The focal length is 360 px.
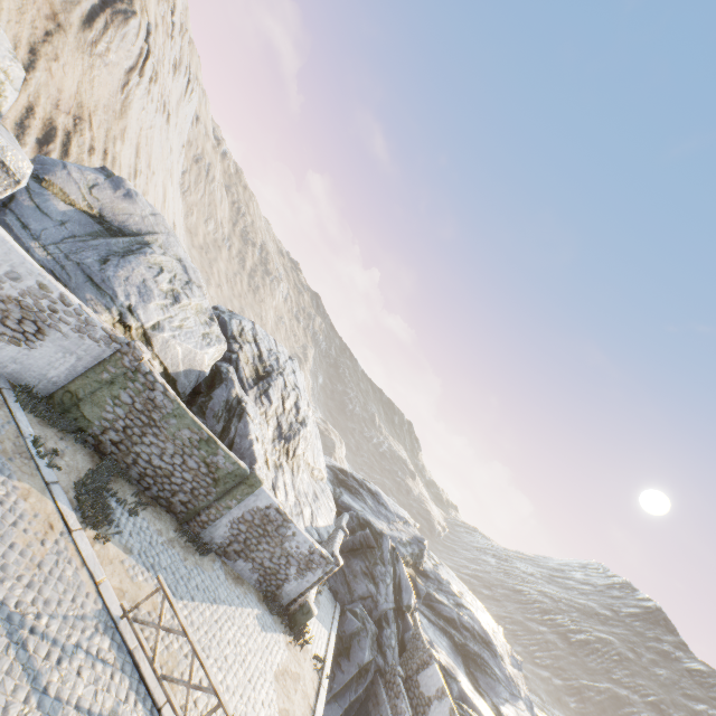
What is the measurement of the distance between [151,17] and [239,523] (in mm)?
45165

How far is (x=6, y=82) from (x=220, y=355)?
38.4 feet

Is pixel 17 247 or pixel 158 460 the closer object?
pixel 17 247

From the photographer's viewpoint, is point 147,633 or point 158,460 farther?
point 158,460

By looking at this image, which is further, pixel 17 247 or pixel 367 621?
pixel 367 621

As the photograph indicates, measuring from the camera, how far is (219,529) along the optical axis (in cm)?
1391

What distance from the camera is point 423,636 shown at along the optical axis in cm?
2356

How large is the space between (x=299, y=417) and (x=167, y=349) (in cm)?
1240

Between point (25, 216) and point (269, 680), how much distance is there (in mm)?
16844

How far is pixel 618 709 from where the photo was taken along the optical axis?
7419 centimetres

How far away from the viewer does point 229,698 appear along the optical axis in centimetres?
1003

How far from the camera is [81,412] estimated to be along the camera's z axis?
449 inches

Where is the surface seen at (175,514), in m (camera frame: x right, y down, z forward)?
(-6.74, 5.75, 13.20)

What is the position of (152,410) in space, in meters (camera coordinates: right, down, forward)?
(-6.94, 1.76, 12.10)

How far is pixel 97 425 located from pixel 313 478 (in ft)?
59.7

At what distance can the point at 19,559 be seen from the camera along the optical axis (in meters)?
7.51

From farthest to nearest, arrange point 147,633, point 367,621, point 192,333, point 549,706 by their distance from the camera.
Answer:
1. point 549,706
2. point 367,621
3. point 192,333
4. point 147,633

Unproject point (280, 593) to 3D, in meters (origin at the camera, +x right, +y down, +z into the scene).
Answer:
(-3.38, 10.23, 15.55)

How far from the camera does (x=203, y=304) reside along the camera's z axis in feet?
56.9

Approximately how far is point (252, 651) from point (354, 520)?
1606cm

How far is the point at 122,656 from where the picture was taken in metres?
8.11

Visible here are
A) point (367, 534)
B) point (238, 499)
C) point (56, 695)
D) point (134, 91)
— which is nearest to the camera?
point (56, 695)

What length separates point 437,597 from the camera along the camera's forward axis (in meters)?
31.1
